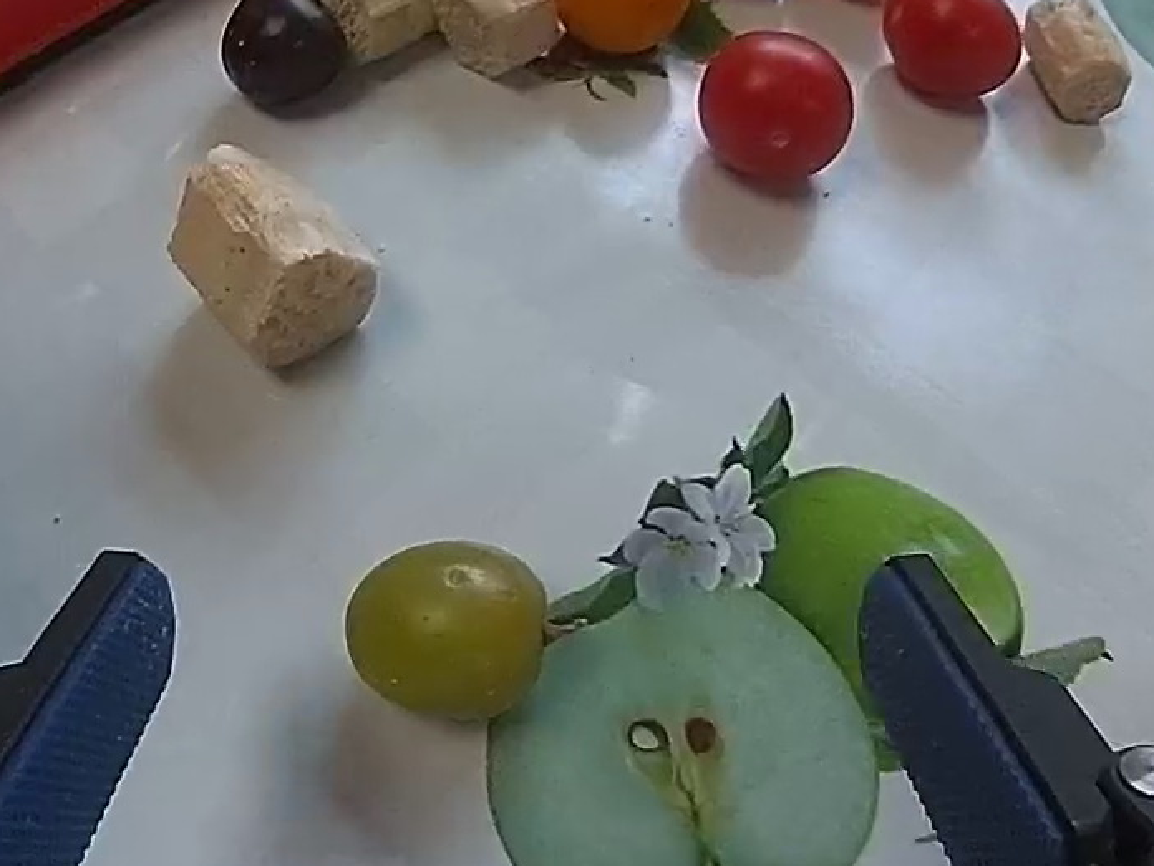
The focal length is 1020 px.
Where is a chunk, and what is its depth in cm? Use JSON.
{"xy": [271, 259], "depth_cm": 15.7}
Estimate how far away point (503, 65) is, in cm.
21.8
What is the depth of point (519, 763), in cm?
13.5
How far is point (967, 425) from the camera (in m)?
0.170
